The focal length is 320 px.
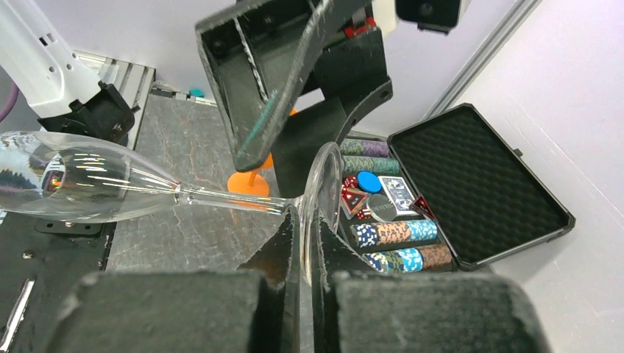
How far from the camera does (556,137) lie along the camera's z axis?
613 millimetres

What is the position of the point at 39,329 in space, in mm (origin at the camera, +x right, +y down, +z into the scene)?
(-285, 160, 332)

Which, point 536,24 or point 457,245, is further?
point 536,24

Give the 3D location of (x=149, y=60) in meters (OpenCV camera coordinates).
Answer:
(-0.339, -0.246, 0.666)

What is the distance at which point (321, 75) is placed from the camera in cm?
21.7

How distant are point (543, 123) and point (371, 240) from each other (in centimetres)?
44.8

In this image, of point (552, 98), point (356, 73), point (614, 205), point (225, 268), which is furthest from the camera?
point (552, 98)

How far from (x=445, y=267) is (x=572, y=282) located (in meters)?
0.238

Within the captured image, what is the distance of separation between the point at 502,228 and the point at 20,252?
722 millimetres

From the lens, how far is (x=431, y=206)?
2.088 ft

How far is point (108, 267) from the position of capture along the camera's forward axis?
39.8 cm

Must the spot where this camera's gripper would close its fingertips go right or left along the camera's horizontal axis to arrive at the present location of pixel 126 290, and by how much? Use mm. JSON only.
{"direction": "left", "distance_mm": 18}

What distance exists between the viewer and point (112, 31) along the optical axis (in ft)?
2.003

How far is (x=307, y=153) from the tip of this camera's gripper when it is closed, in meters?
0.075

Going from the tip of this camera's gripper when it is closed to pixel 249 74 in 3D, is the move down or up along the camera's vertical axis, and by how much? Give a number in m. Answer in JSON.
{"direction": "up", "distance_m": 0.070}

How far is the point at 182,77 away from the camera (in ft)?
2.314

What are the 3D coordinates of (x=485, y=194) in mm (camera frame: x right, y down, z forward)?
(342, 33, 618)

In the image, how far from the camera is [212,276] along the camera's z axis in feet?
0.112

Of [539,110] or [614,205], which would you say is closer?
[614,205]

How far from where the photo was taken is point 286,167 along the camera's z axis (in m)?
0.217

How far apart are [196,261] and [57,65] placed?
0.282 m

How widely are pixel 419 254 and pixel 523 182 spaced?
10.63 inches

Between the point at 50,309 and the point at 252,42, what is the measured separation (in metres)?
0.377

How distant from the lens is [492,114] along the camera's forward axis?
74.2 centimetres

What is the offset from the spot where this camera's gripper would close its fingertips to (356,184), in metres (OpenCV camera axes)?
(0.088, -0.004, 0.446)

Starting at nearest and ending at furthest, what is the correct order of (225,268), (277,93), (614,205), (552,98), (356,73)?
(277,93) < (356,73) < (225,268) < (614,205) < (552,98)

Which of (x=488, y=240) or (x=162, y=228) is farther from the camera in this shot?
(x=488, y=240)
